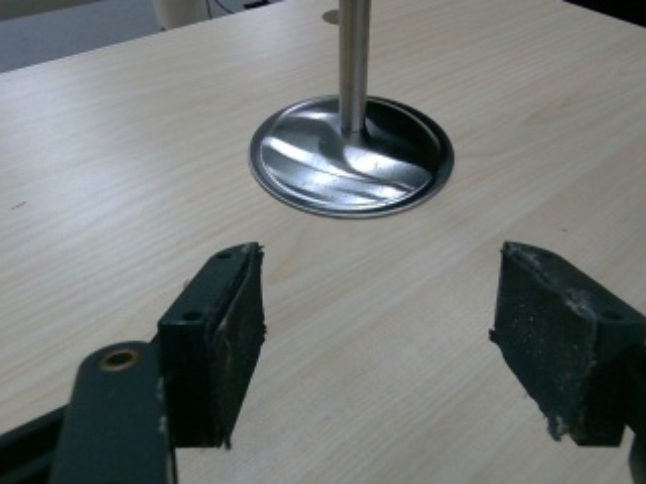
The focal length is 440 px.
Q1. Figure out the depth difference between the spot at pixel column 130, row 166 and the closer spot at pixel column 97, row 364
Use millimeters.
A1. 246 mm

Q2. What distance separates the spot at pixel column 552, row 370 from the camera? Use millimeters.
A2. 77 mm

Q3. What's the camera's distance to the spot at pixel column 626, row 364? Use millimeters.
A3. 67 mm

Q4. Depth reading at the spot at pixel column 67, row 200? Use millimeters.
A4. 292 mm

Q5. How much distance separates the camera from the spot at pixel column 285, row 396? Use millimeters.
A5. 201 mm

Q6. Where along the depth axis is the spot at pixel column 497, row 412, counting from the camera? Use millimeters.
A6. 193 mm

